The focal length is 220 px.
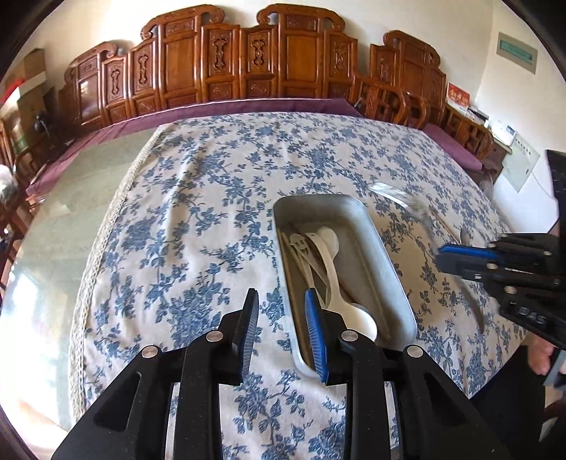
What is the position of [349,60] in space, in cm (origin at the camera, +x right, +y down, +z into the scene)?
(41.3, -111.1, 95.0)

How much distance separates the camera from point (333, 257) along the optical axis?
26.8 centimetres

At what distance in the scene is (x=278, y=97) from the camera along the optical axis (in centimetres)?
107.9

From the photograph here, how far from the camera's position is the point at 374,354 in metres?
0.069

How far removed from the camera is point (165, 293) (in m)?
0.236

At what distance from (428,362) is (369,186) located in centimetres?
38.4

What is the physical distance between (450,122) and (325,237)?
5.539ft

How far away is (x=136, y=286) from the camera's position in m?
0.238

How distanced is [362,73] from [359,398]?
5.170 ft

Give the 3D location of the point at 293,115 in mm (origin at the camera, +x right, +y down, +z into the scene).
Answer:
(34, -387, 595)

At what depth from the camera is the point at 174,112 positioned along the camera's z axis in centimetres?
92.8

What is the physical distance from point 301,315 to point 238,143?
0.405m

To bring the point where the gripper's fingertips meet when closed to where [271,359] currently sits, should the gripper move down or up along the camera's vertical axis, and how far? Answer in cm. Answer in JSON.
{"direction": "down", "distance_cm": 8.9}

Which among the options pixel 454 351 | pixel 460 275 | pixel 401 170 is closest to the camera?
pixel 460 275

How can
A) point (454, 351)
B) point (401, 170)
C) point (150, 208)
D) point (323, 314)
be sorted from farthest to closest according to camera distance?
point (401, 170) → point (150, 208) → point (454, 351) → point (323, 314)

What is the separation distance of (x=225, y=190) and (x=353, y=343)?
13.13 inches

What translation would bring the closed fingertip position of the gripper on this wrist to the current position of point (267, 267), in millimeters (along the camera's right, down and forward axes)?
(-19, -2, 142)

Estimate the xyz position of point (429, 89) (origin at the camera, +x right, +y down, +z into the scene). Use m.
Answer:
(1.091, -1.123, 1.038)

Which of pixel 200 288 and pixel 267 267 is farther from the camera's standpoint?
pixel 267 267

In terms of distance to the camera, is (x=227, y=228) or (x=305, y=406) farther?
(x=227, y=228)

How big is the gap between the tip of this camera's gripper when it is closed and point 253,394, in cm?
13.2

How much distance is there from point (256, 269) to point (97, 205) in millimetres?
376

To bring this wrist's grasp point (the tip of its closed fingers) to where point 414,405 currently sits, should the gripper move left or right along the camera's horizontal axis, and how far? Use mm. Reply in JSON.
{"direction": "right", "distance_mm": 42}

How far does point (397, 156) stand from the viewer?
1.621ft

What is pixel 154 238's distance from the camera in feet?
0.947

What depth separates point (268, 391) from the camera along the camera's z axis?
182 millimetres
